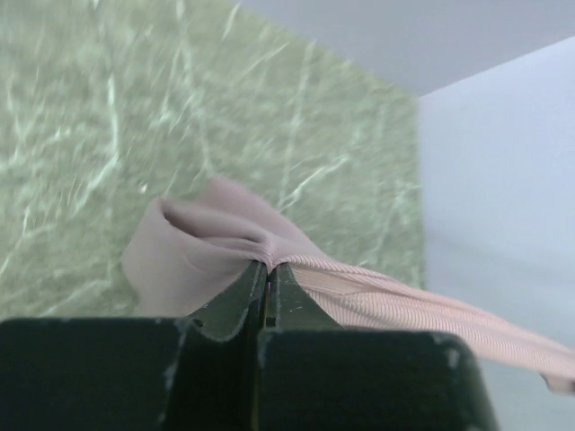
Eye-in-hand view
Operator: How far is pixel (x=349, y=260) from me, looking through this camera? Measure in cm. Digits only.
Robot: 61.6
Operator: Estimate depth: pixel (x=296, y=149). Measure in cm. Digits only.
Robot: 56.0
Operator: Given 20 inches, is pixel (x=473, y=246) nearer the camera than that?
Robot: No.
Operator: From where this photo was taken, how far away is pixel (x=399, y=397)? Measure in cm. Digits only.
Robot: 3.0
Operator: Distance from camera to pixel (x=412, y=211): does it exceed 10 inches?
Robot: Yes.
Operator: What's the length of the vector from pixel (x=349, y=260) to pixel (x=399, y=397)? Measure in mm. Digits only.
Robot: 598
